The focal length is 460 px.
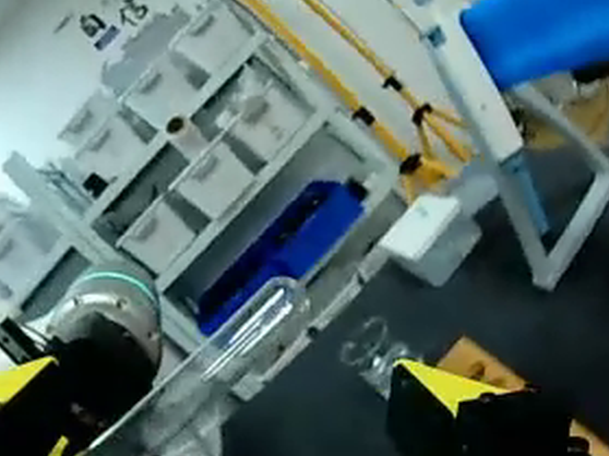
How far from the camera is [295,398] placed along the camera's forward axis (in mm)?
682

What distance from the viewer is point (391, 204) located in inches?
94.72

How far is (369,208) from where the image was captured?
2.007m

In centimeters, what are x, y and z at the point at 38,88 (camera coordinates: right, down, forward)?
(-143.8, -76.8, 213.4)

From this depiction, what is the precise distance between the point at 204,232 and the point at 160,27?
47.36 inches

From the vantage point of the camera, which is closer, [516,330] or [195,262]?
[516,330]

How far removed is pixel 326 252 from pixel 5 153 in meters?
1.812

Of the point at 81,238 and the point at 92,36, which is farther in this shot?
the point at 92,36

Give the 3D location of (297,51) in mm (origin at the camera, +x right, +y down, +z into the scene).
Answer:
(-12, -708, 1764)

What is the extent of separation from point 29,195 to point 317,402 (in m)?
1.639

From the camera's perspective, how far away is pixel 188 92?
1844 mm

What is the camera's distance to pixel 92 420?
8.71 inches

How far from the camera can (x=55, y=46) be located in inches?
83.74

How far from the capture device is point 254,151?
189.1 cm

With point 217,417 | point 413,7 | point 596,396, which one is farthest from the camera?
point 413,7

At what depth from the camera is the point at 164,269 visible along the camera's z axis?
74.12 inches

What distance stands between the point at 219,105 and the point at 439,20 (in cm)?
180.2

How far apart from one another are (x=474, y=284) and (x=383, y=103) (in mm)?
2038

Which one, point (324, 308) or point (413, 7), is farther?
point (413, 7)

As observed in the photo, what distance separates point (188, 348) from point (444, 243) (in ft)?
5.112

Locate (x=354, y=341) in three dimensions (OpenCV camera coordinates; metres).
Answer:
(0.059, 0.128, 0.512)

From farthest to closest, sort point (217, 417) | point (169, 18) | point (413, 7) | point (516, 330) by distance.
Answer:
point (413, 7)
point (169, 18)
point (217, 417)
point (516, 330)

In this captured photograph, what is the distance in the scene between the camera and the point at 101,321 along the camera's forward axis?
287 millimetres
